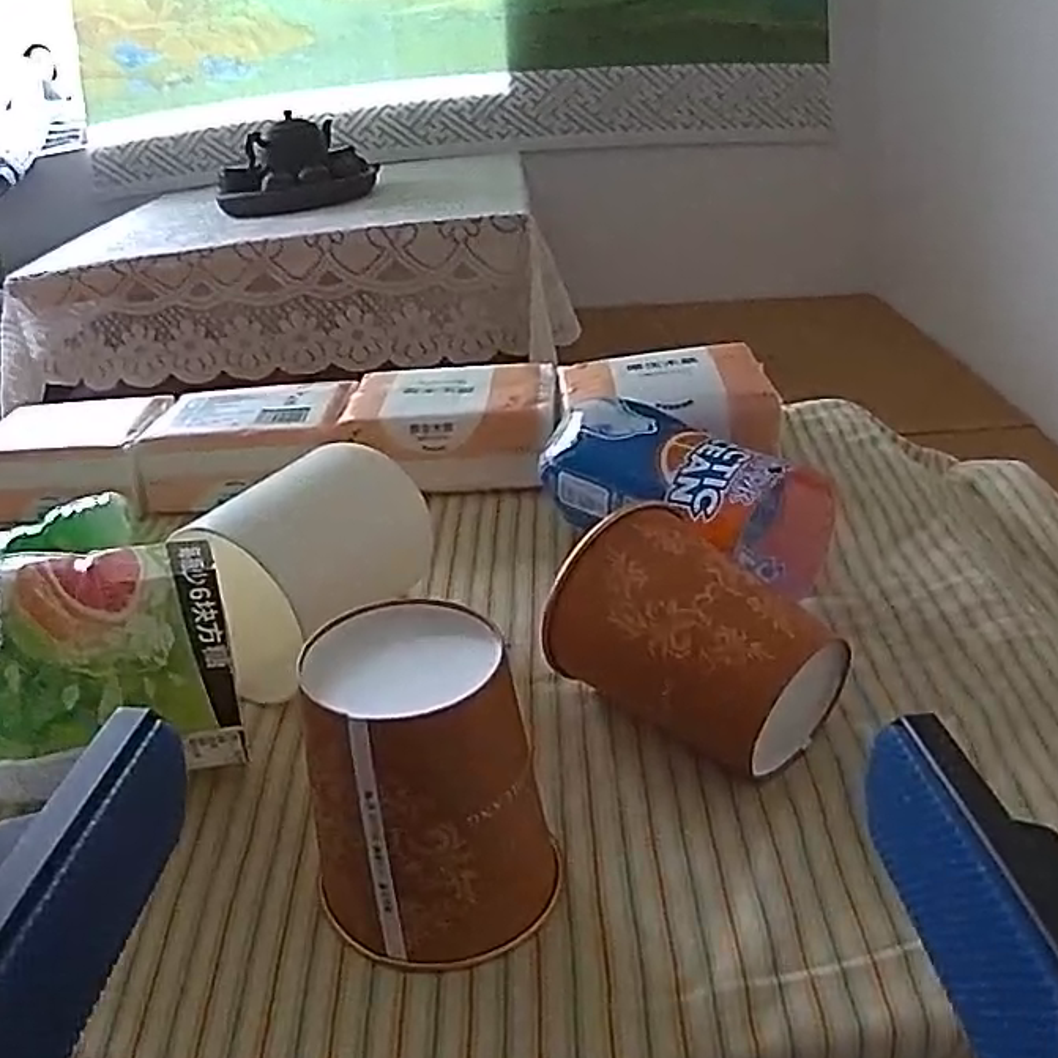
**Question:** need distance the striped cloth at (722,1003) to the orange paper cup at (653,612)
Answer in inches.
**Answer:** Roughly 4.9 inches.

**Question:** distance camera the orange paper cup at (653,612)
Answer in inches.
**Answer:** I'd say 11.9 inches.

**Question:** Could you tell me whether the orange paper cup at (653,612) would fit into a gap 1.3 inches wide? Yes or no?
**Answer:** no

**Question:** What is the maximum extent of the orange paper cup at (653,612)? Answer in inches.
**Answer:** About 4.0 inches, I think.

